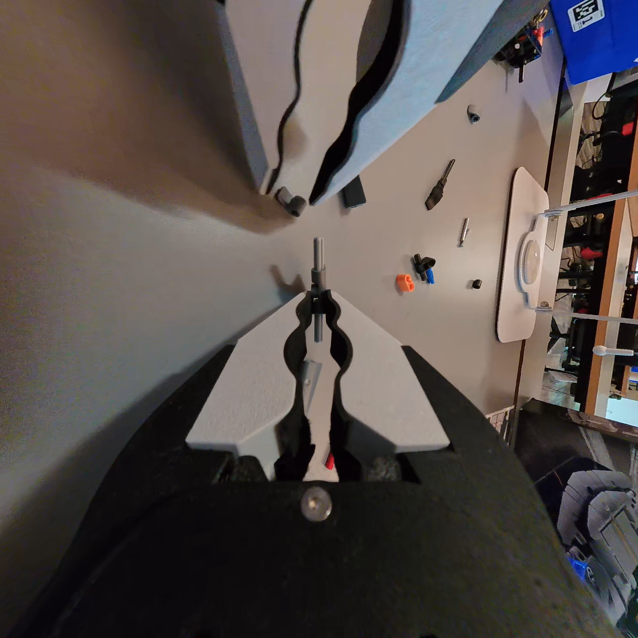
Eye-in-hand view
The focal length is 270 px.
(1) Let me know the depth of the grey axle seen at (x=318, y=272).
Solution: 5.1 inches
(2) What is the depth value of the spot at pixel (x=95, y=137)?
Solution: 3.6 inches
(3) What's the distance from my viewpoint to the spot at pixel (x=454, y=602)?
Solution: 1.5 inches
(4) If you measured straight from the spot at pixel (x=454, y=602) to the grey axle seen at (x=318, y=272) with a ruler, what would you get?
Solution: 4.5 inches
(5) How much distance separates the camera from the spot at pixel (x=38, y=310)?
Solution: 3.5 inches
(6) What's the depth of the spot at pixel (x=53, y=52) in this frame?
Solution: 3.3 inches
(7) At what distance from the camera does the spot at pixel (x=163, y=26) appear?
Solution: 4.0 inches
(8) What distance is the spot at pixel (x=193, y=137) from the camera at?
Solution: 4.4 inches
